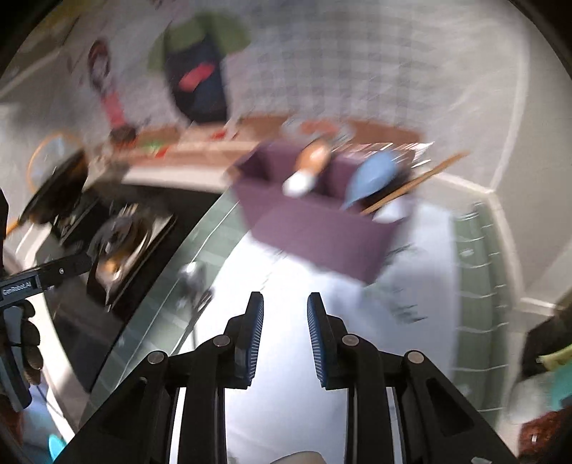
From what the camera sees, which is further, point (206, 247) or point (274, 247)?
point (206, 247)

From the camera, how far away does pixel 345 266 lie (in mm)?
228

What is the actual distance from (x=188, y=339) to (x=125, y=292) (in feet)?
0.46

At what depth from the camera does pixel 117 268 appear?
0.29 metres

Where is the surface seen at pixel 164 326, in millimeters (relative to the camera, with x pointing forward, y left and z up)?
(225, 146, -102)

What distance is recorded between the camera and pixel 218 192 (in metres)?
0.38

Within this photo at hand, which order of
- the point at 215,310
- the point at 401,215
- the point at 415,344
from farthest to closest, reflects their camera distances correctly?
the point at 215,310 > the point at 415,344 > the point at 401,215

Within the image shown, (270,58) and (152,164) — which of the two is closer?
(270,58)

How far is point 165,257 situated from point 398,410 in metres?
0.33

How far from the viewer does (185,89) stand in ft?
1.06

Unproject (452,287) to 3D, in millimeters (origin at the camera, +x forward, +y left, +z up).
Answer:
(210, -208, -56)

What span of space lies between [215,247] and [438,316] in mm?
298

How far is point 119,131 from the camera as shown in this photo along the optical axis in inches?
19.06

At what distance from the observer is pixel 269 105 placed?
30.8 centimetres

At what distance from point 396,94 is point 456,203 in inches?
7.77

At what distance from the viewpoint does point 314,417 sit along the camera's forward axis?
0.15m

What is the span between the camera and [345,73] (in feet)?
0.74
